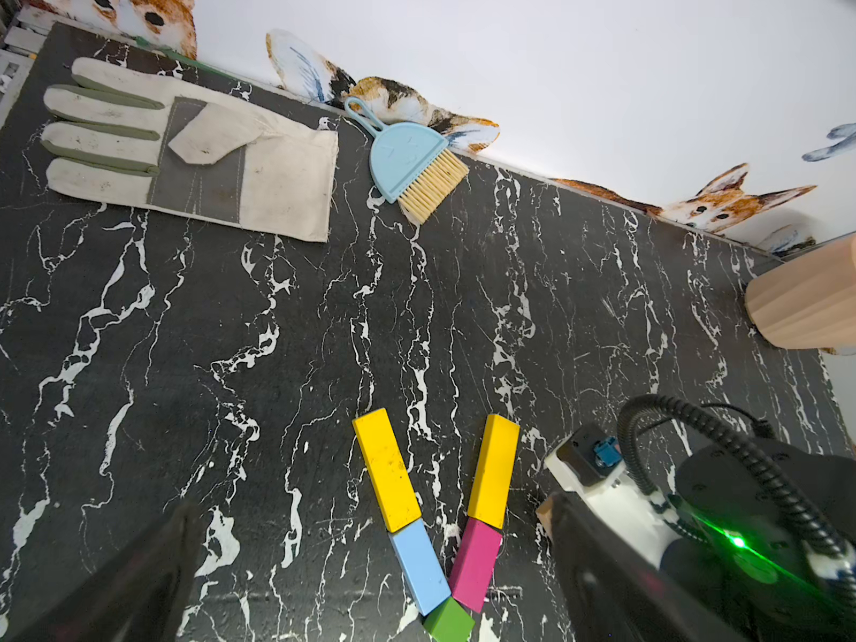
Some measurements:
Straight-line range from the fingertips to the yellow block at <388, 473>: 22.1 centimetres.
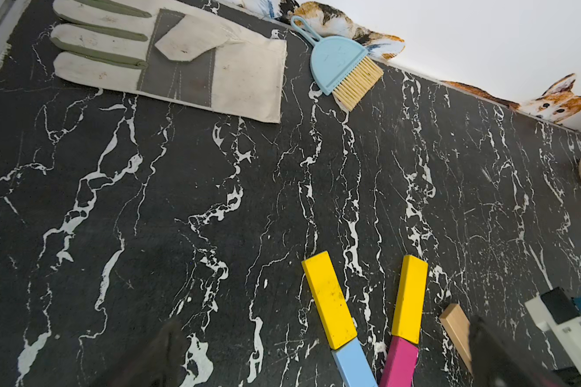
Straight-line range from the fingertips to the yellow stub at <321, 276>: 23.3 centimetres.
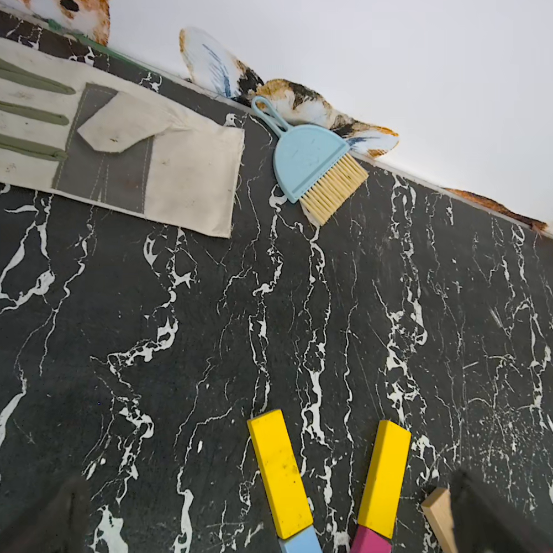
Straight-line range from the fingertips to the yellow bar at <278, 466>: 23.5 centimetres.
